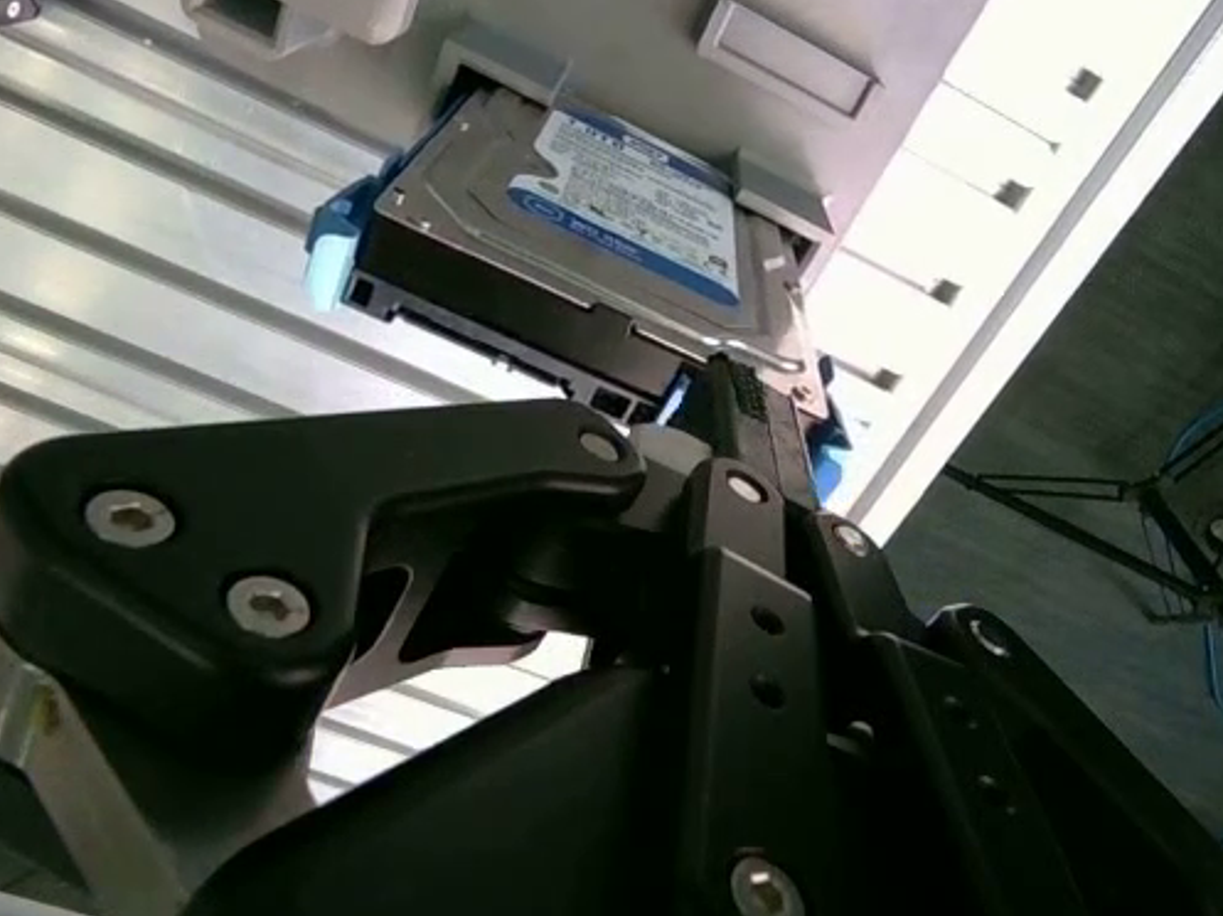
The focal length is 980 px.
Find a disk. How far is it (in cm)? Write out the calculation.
Position in the image: (596, 222)
Edge pixels: (398, 176), (811, 350)
Span in pixels = √((811 − 398)² + (350 − 176)²) = 448 px
Real span ≈ 9.8 cm
Distance = focal length × real span / span in pixels = 980 × 9.8 / 448 = 21.4 cm
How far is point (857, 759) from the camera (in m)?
0.09
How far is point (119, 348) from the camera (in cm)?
36.9
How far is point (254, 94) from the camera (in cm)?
31.8
